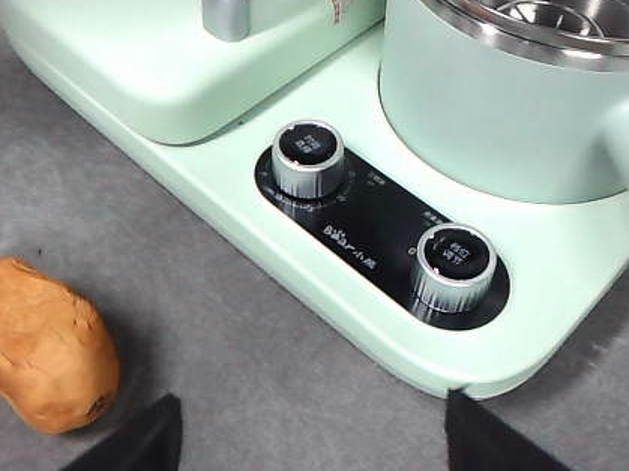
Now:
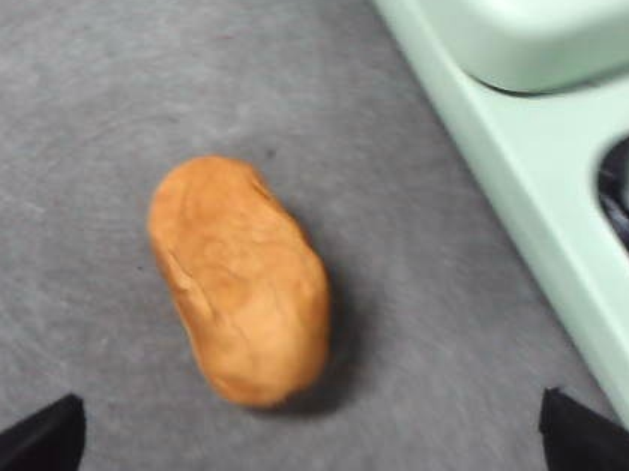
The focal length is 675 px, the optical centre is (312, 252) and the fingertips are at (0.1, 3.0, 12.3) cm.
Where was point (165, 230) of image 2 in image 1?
out of view
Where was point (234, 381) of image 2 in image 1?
[48, 410]
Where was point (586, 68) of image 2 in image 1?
[233, 113]
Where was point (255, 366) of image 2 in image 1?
[58, 388]
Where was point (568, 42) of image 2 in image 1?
[203, 98]
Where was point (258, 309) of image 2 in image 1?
[47, 348]
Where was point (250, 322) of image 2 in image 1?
[43, 359]
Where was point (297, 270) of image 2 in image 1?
[71, 312]
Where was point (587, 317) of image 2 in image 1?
[294, 277]
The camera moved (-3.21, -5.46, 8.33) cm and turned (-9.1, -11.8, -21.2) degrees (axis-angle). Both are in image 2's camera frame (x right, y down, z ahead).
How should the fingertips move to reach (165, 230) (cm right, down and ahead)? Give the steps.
Same point in image 1: out of view, so can't triangulate
Depth by eye: about 22.4 cm
Right of the camera = (x - centre x) * depth / focal length = (165 - 312) * 22.4 / 675 = -4.9 cm
Down from the camera = (y - centre y) * depth / focal length = (230 - 252) * 22.4 / 675 = -0.7 cm
Offset = (right, down, depth) - fingertips = (-4.9, -0.7, 22.4) - (0.1, 3.0, 12.3) = (-5.0, -3.7, 10.1) cm
Between the fingers? no
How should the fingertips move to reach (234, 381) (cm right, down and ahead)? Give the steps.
Same point in image 1: (48, 410)
Lens distortion: small
Corrected for the turn = (48, 410) rotated by (9.1, 11.8, 21.2) degrees = (181, 223)
Shift in y = 223 - 381 = -158 px
Pixels from centre = 223 - 252 = -29 px
Depth = (focal length * move down - pixels from centre * move ahead) / shift = (675 * (-5.46) - (-29) * 8.33) / (-158) = (-3685.5 - (-241.57)) / (-158) = -3443.93 / (-158) = 21.8 cm
Right of the camera = (x - centre x) * depth / focal length = (234 - 312) * 21.8 / 675 = -2.5 cm
Down from the camera = (y - centre y) * depth / focal length = (381 - 252) * 21.8 / 675 = 4.2 cm
Offset = (right, down, depth) - fingertips = (-2.5, 4.2, 21.8) - (0.1, 3.0, 12.3) = (-2.6, 1.2, 9.5) cm
Between the fingers? no
